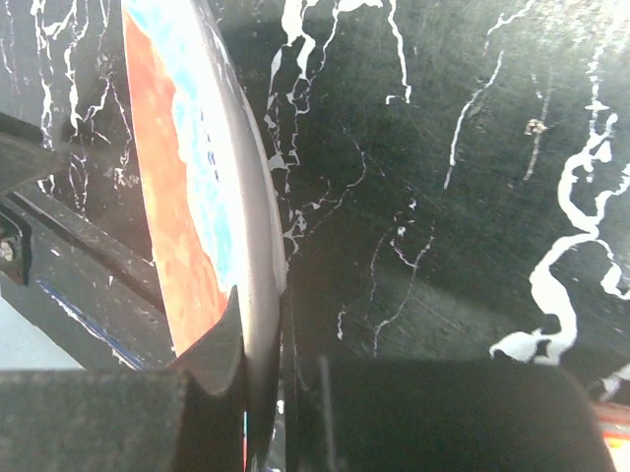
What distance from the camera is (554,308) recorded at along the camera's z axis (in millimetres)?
178

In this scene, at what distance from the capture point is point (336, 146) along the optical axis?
0.666ft

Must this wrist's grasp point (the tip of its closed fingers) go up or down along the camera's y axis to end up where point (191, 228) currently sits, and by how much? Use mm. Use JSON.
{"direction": "up", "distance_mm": 23}

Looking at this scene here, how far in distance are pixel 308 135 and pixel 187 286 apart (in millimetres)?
106

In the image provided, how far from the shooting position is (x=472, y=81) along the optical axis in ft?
0.555

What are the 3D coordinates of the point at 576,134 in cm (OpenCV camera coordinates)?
(9.2, -3.6, 15.9)

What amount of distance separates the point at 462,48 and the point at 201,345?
0.482 ft

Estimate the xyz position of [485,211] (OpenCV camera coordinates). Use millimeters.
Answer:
(69, -10, 180)

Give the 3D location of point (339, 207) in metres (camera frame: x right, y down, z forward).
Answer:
(0.011, -0.014, 0.211)

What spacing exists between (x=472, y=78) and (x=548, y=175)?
0.046 metres

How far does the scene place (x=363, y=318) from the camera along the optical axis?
221 millimetres

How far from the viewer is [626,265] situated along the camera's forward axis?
16.3 cm

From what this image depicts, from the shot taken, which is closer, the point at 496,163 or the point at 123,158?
the point at 496,163

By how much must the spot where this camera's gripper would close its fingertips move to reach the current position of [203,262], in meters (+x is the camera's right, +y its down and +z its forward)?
(-0.036, -0.006, 0.066)

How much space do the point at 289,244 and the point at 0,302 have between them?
39.9cm

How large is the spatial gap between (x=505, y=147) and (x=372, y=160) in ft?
0.177

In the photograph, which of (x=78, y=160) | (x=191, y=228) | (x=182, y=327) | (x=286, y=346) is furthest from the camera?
(x=78, y=160)

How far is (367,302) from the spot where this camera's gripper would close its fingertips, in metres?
0.086

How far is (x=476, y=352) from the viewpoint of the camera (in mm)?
198

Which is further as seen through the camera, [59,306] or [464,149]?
[59,306]

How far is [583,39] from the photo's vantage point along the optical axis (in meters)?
0.151

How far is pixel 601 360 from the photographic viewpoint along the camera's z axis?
0.574ft

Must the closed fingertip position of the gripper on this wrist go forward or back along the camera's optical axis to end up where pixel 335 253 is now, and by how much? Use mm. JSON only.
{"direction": "forward", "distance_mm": 71}

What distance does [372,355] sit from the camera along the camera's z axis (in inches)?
8.87

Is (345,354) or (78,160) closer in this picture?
(345,354)

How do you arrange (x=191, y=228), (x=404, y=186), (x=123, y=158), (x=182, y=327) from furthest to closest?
(x=123, y=158) > (x=182, y=327) > (x=191, y=228) > (x=404, y=186)

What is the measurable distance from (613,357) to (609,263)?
0.126 feet
